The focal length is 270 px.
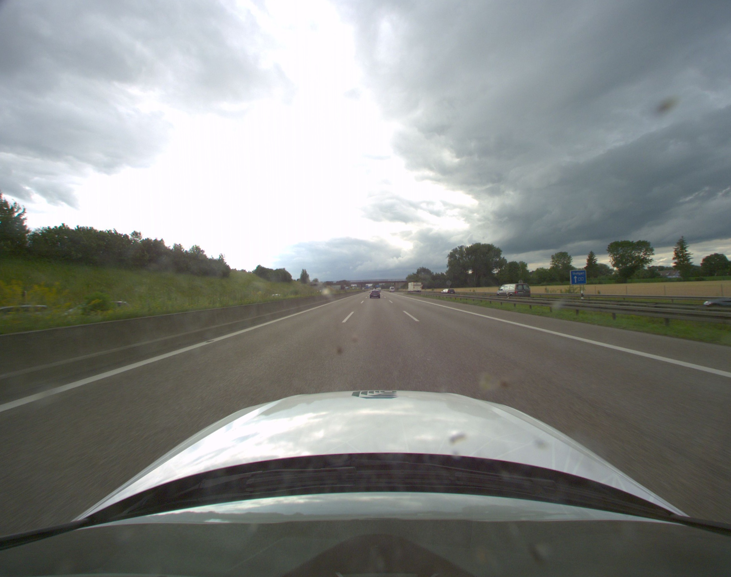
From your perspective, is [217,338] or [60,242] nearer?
[217,338]

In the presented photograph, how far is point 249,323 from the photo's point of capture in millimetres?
12471

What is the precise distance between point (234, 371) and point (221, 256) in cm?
8205

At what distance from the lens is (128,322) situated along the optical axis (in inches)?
256

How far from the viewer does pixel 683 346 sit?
6741 mm

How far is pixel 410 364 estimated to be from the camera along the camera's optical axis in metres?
5.56

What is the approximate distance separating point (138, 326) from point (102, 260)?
50359 millimetres

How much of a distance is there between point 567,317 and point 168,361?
1545 centimetres

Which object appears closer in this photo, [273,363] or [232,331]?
[273,363]

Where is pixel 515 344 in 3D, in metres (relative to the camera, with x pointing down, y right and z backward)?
(1.52, 3.89, -7.32)

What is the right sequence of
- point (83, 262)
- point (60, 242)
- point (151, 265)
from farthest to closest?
1. point (151, 265)
2. point (83, 262)
3. point (60, 242)

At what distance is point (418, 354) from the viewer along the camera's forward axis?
6.31 m

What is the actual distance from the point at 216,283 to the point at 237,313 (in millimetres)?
62456

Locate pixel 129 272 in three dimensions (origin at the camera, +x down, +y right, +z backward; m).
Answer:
(-2.34, -39.84, -45.13)

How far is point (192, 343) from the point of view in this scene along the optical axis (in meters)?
8.47

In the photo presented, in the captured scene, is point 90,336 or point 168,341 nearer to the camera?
point 90,336

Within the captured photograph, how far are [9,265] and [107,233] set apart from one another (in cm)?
1567

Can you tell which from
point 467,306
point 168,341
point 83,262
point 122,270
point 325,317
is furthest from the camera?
point 122,270

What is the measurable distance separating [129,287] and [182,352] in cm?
4470

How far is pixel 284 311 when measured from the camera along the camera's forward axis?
689 inches

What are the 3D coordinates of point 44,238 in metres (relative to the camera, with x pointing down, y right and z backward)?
(-6.28, -42.92, -35.96)

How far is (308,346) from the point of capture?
7.48 m

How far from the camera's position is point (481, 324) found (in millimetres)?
11397
